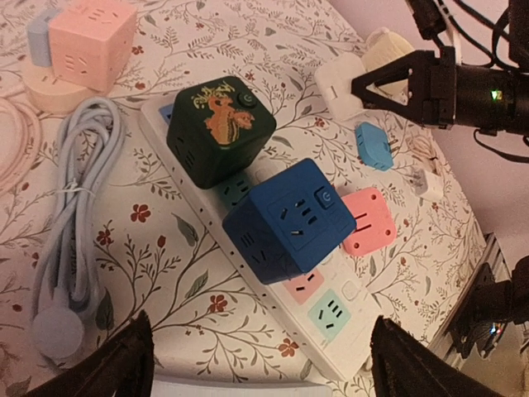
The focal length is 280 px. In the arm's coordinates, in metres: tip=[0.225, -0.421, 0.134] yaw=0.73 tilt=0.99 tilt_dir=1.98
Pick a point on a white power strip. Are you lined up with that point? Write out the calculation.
White power strip: pixel (339, 356)
Where the gripper would land, going straight down: (193, 329)
Error right in the image: about 0.113 m
Error up in the image: about -0.024 m
Image right, in the arm's axes = (cos(yaw), sin(yaw)) = (cos(0.73), sin(0.73)) = (0.745, 0.667)
Image up, in the arm's axes = (-sin(yaw), cos(yaw)) = (-0.667, 0.745)
Move = error right * image right + error up * image up = 0.113 * (0.745, 0.667) + (-0.024) * (-0.667, 0.745) = (0.100, 0.057) m
New position = tip + move = (0.225, -0.421) + (0.100, 0.057) = (0.325, -0.364) m
Length of the move = sqrt(0.100^2 + 0.057^2) = 0.115 m
Lined up (within 0.02 m)? 0.115 >= 0.02, so no
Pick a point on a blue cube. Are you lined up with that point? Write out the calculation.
Blue cube: pixel (293, 218)
Where the gripper would land, going straight down: (193, 329)
Error right in the image: about 0.037 m
Error up in the image: about 0.065 m
Image right, in the arm's axes = (cos(yaw), sin(yaw)) = (cos(0.73), sin(0.73)) = (0.745, 0.667)
Image up, in the arm's axes = (-sin(yaw), cos(yaw)) = (-0.667, 0.745)
Move = error right * image right + error up * image up = 0.037 * (0.745, 0.667) + 0.065 * (-0.667, 0.745) = (-0.016, 0.073) m
New position = tip + move = (0.225, -0.421) + (-0.016, 0.073) = (0.209, -0.348) m
Length of the move = sqrt((-0.016)^2 + 0.073^2) = 0.075 m
Lined up (within 0.02 m)? 0.075 >= 0.02, so no
